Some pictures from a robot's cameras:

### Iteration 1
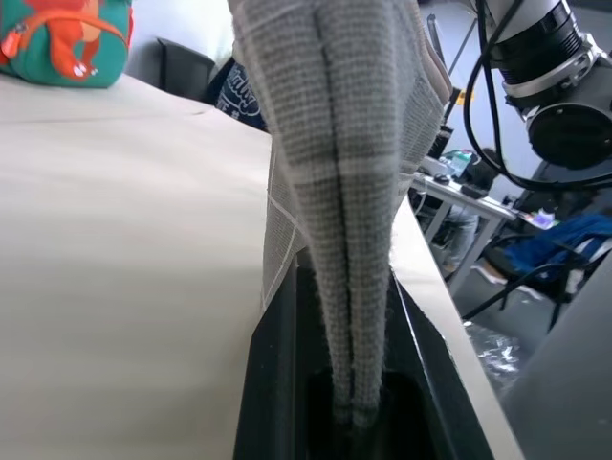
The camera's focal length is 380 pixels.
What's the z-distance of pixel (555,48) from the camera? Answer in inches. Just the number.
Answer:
11.1
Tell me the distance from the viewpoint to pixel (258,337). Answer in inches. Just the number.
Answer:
2.7
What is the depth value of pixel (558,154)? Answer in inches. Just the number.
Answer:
12.3
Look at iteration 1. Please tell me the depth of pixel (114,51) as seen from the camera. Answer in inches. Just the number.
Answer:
19.0

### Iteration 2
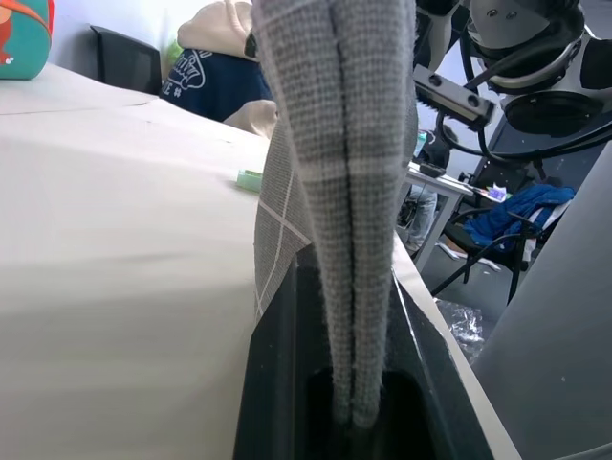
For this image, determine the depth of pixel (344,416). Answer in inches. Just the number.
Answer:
2.4
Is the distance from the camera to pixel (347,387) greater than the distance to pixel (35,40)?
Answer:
No.
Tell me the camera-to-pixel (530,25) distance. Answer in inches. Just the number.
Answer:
9.5
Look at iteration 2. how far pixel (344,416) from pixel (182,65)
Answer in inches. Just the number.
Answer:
39.6
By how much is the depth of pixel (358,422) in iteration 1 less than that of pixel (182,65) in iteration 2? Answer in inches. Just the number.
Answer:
33.6
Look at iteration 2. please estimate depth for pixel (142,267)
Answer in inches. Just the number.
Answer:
8.0
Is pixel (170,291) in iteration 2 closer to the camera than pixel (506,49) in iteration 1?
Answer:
Yes.
